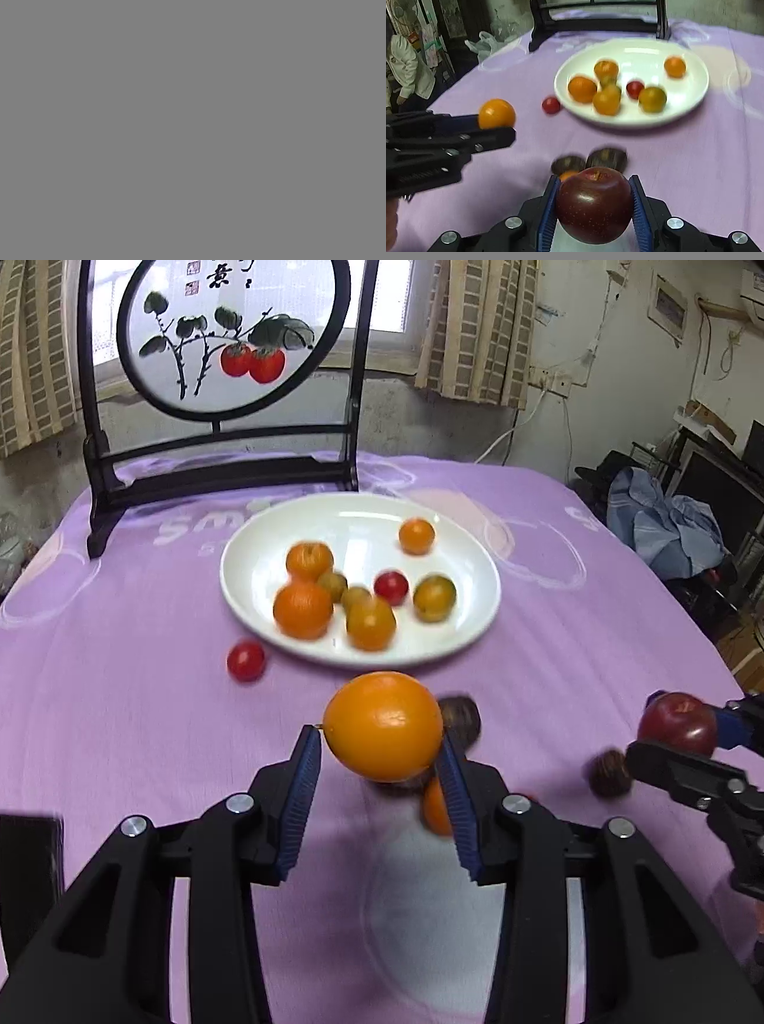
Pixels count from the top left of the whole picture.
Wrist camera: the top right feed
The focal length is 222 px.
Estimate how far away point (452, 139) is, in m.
0.12
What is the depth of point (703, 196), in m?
0.21
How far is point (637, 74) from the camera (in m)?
0.39
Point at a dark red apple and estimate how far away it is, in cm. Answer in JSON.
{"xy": [594, 207], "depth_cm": 8.7}
